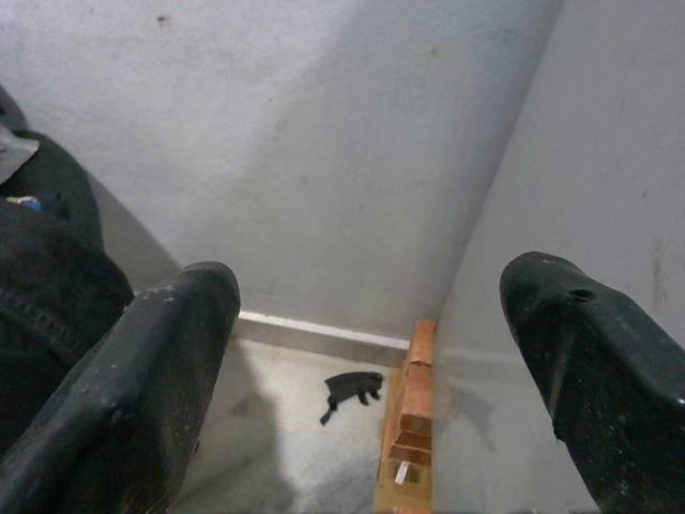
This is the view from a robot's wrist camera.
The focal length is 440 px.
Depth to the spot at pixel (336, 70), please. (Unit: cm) From where the picture was taken, the spot at pixel (336, 70) is about 51.8 centimeters away.
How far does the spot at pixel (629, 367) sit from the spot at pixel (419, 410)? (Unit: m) Straight-line distance, the spot at pixel (419, 410) to the spot at pixel (629, 367): 0.661 meters.
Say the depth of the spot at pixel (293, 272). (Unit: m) The spot at pixel (293, 272) is at a depth of 0.782 meters.
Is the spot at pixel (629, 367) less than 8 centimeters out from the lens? Yep
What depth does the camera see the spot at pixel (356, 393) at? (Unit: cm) The spot at pixel (356, 393) sits 87.6 centimeters from the camera.
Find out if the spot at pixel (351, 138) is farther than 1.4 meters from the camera Nope
